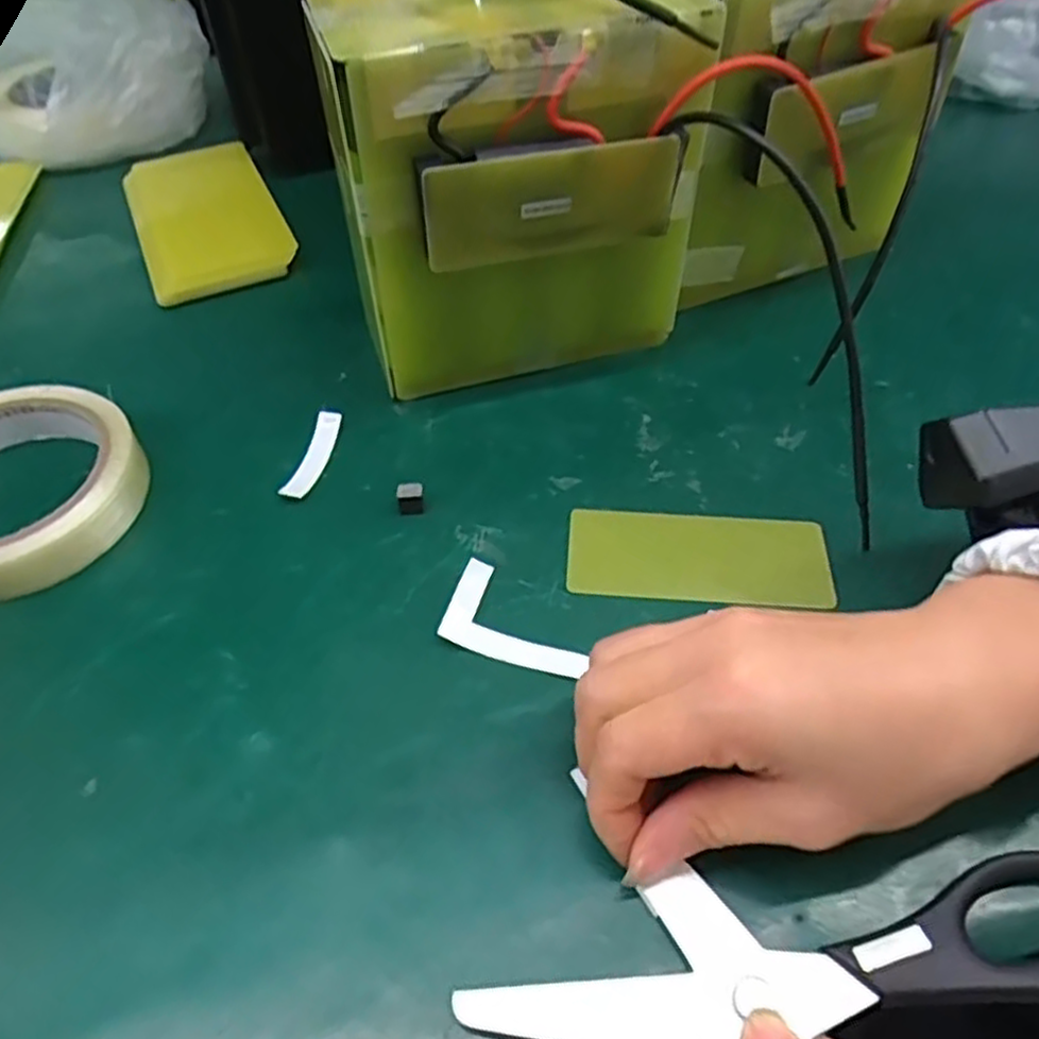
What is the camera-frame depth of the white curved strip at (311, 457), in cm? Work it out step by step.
Edges: (337, 412), (291, 499)
Real span parallel to the image plane: about 4.2 cm
Span in pixels = sqrt((337 - 291)^2 + (499 - 412)^2) = 98 px
Focal length: about 780 px
Depth = focal length * real span / span in pixels = 780 * 4.2 / 98 = 33.4 cm
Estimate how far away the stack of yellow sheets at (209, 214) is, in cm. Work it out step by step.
Edges: (138, 242), (277, 205)
Real span parallel to the image plane: about 8.3 cm
Span in pixels = sqrt((277 - 138)^2 + (242 - 205)^2) = 144 px
Depth = focal length * real span / span in pixels = 780 * 8.3 / 144 = 45.0 cm
